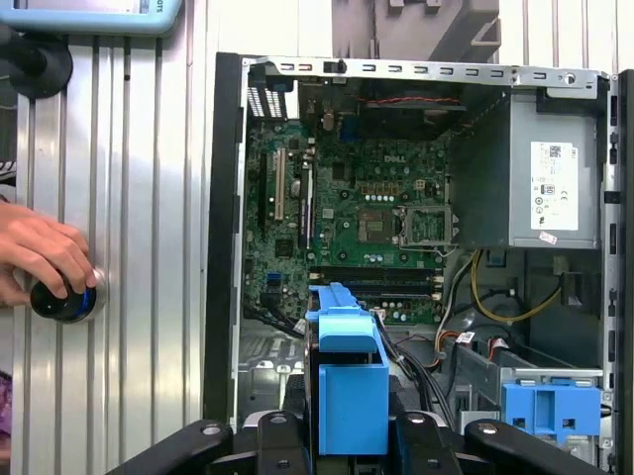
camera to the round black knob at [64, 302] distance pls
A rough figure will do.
~441mm

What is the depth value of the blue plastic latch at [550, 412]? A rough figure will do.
~330mm

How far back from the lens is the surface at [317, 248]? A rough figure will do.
~480mm

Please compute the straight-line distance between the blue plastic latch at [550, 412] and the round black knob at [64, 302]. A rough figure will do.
~501mm

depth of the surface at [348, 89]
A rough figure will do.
~353mm

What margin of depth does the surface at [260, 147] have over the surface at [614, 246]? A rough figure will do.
~149mm

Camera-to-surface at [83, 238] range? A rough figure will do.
~472mm

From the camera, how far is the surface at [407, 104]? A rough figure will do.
~342mm

